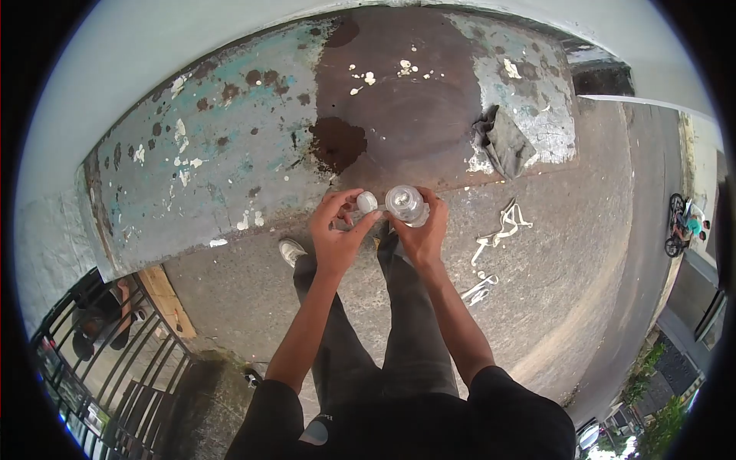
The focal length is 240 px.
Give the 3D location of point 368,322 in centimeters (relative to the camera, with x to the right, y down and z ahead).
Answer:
(-3.4, 52.0, 133.7)

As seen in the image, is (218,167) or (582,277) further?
(582,277)

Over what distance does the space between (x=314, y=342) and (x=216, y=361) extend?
1607 millimetres

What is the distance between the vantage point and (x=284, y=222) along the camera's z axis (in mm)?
522

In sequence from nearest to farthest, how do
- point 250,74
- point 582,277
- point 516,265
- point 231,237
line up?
1. point 250,74
2. point 231,237
3. point 516,265
4. point 582,277

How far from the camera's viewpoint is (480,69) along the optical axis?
441mm

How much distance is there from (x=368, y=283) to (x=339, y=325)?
57.0cm

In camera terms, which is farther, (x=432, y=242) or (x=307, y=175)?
(x=307, y=175)

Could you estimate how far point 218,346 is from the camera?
1.29 meters

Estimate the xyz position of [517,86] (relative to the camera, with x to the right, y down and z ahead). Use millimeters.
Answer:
(399, -414, 467)

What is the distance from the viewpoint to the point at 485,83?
45.8cm

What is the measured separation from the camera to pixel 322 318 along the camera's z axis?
34.6cm

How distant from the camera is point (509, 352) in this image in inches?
70.87

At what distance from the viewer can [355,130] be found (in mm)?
477

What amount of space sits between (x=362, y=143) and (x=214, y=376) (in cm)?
178.3

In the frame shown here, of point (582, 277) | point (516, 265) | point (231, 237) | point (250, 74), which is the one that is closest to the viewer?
point (250, 74)

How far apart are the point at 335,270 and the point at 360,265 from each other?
2.851ft

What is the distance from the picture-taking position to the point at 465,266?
132.4 cm

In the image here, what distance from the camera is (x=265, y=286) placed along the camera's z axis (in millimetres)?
1169

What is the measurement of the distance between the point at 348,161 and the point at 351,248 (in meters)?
0.25

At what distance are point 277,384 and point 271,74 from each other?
1.973 ft

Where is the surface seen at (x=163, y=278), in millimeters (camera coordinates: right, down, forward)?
(-1331, 272, 1023)

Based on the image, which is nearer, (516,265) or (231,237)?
(231,237)
